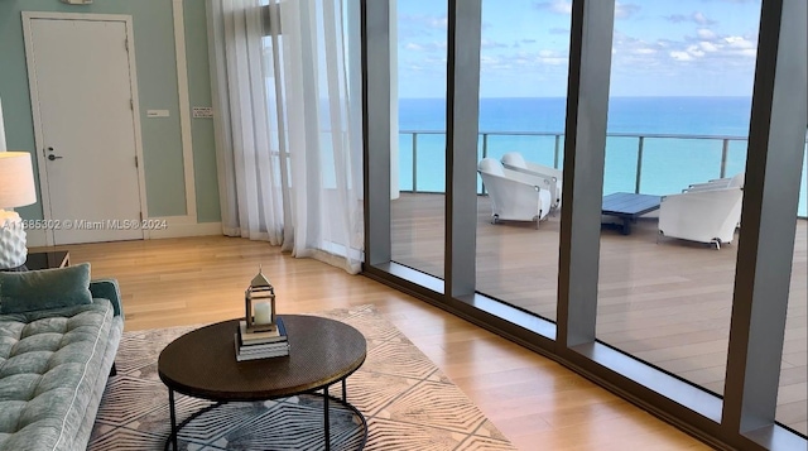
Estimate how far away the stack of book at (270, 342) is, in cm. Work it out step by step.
Edge pixels: (234, 340), (288, 341)
Physical size ≈ 20.4 cm
Size in the image = √((288 - 234)² + (341 - 340)²) = 54 px
Focal length ≈ 610 px
Distance from the camera = focal length · physical size / size in the image = 610 · 20.4 / 54 = 230.4 cm
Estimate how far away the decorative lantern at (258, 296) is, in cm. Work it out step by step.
Edge pixels: (260, 267), (259, 332)
Physical size ≈ 25.2 cm
Size in the image = √((260 - 259)² + (332 - 267)²) = 65 px
Distance from the camera = focal length · physical size / size in the image = 610 · 25.2 / 65 = 236.5 cm
